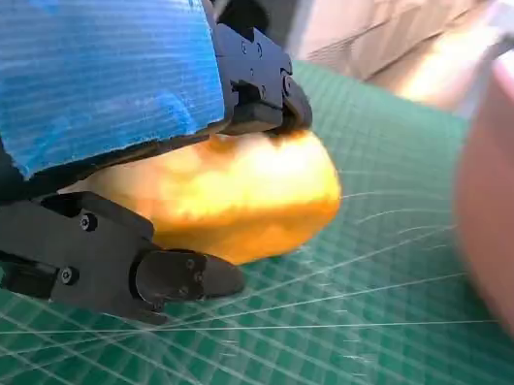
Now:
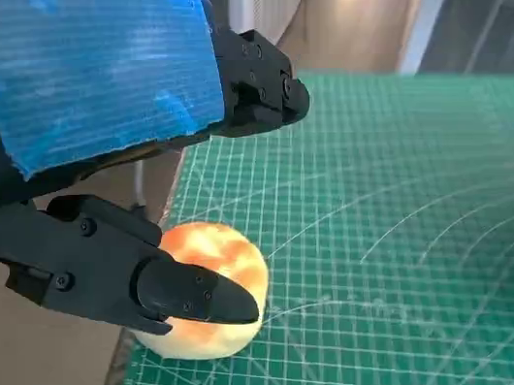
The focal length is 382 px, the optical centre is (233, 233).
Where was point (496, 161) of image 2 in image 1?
[427, 146]
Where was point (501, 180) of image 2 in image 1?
[424, 159]
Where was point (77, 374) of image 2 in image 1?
out of view
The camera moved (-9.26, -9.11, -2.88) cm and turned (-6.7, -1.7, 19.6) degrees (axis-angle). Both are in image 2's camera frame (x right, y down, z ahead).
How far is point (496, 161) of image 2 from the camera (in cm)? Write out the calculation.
Same point in image 1: (427, 146)
Lens distortion: small
Without the rotation = (427, 146) rotated by (6.7, 1.7, -19.6) degrees = (399, 30)
Parallax in y = 30 - 161 = -131 px
Pixels from centre = 30 - 233 = -203 px
Depth = (focal length * move down - pixels from centre * move ahead) / parallax = (382 * (-9.11) - (-203) * (-2.88)) / (-131) = (-3480.02 - 584.64) / (-131) = -4064.66 / (-131) = 31.0 cm
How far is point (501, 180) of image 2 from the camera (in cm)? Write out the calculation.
Same point in image 1: (424, 159)
Lens distortion: small
Without the rotation = (424, 159) rotated by (6.7, 1.7, -19.6) degrees = (400, 45)
Parallax in y = 45 - 180 = -135 px
Pixels from centre = 45 - 233 = -188 px
Depth = (focal length * move down - pixels from centre * move ahead) / parallax = (382 * (-9.11) - (-188) * (-2.88)) / (-135) = (-3480.02 - 541.44) / (-135) = -4021.46 / (-135) = 29.8 cm
